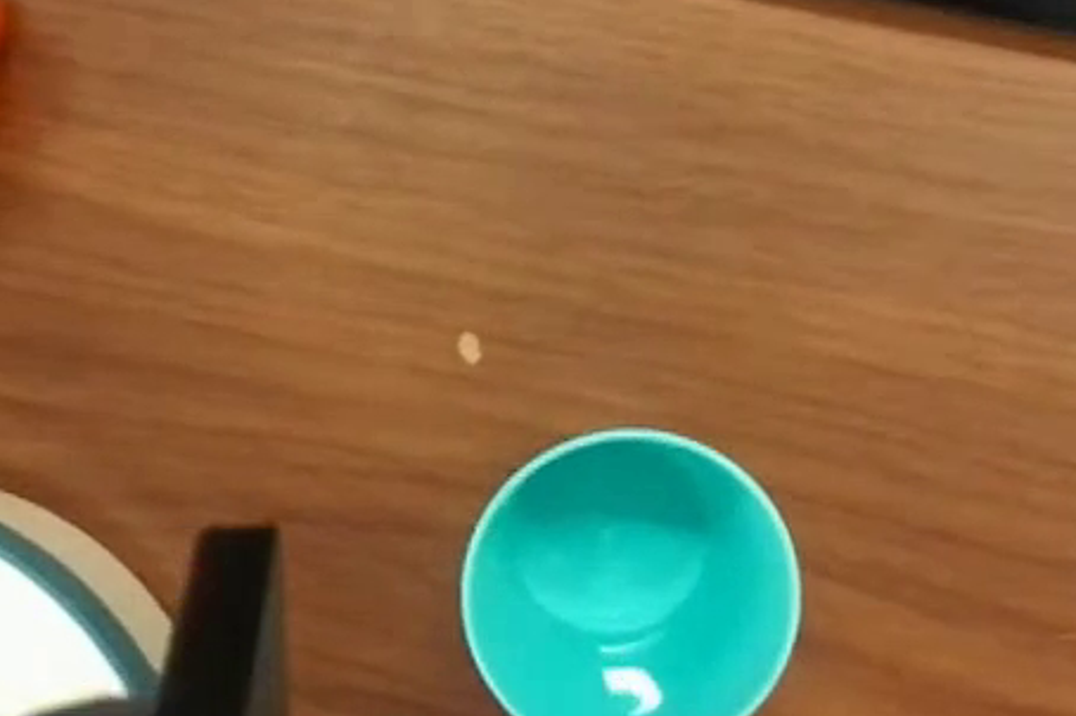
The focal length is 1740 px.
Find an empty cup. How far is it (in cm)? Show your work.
Location: (624, 612)
Endpoints: (460, 598), (802, 598)
Size in the image = 802 − 460 = 342 px
Real size ≈ 5.8 cm
Distance from the camera = focal length × real size ÷ size in the image = 1740 × 5.8 ÷ 342 = 29.5 cm
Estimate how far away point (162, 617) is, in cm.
31.3
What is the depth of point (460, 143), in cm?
32.1
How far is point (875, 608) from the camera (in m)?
0.317
